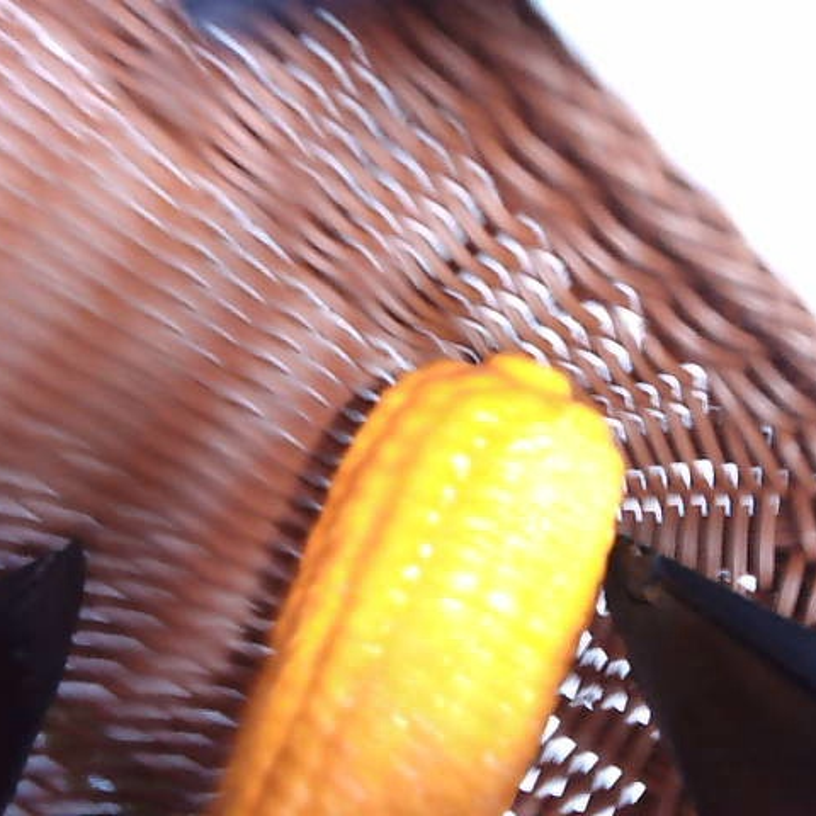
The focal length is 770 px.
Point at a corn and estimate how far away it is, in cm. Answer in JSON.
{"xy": [446, 587], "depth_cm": 8.7}
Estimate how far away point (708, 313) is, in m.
0.125
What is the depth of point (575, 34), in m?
0.174
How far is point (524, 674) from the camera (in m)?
0.086
